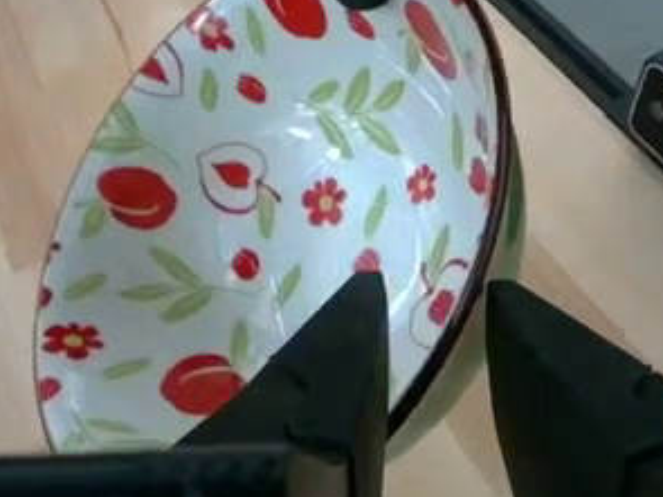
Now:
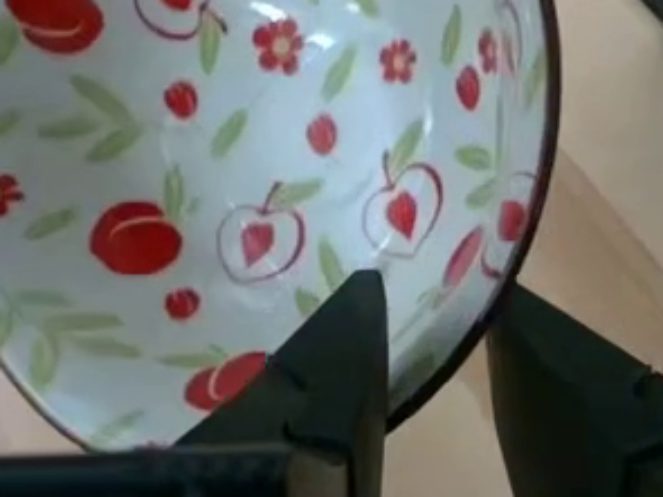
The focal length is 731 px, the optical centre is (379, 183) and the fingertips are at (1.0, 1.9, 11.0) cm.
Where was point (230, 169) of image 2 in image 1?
[288, 317]
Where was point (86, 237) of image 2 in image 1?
[158, 381]
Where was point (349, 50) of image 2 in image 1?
[382, 190]
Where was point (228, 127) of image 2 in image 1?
[286, 282]
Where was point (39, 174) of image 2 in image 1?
[118, 327]
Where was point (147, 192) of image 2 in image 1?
[215, 346]
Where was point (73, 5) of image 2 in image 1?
[151, 188]
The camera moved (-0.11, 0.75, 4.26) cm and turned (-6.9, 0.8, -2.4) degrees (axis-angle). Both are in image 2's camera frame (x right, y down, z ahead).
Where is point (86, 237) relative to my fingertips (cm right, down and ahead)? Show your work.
Same point in image 1: (158, 381)
Lens distortion: small
With the camera's turn undone = (158, 381) rotated by (6.9, -0.8, 2.4) degrees = (146, 280)
Disparity in x = 146 − 86 = 60 px
Pixels from centre = 146 − 379 = -233 px
Depth = (focal length × move right − pixels from centre × move ahead) / disparity = (731 × (-0.11) − (-233) × 4.26) / 60 = (-80.41 − (-992.58)) / 60 = 912.17 / 60 = 15.2 cm
Right of the camera = (x − centre x) × depth / focal length = (86 − 379) × 15.2 / 731 = -6.1 cm
Down from the camera = (y − centre y) × depth / focal length = (237 − 183) × 15.2 / 731 = 1.1 cm
Offset = (right, down, depth) − fingertips = (-6.1, 1.1, 15.2) − (1.0, 1.9, 11.0) = (-7.1, -0.8, 4.2) cm
Between the fingers? no
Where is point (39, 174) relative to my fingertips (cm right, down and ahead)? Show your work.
Same point in image 1: (118, 327)
Lens distortion: small
With the camera's turn undone = (118, 327) rotated by (6.9, -0.8, 2.4) degrees = (107, 227)
Disparity in x = 107 − 39 = 68 px
Pixels from centre = 107 − 379 = -272 px
Depth = (focal length × move right − pixels from centre × move ahead) / disparity = (731 × (-0.11) − (-272) × 4.26) / 68 = (-80.41 − (-1158.72)) / 68 = 1078.31 / 68 = 15.9 cm
Right of the camera = (x − centre x) × depth / focal length = (39 − 379) × 15.9 / 731 = -7.4 cm
Down from the camera = (y − centre y) × depth / focal length = (174 − 183) × 15.9 / 731 = -0.2 cm
Offset = (right, down, depth) − fingertips = (-7.4, -0.2, 15.9) − (1.0, 1.9, 11.0) = (-8.4, -2.1, 4.9) cm
Between the fingers? no
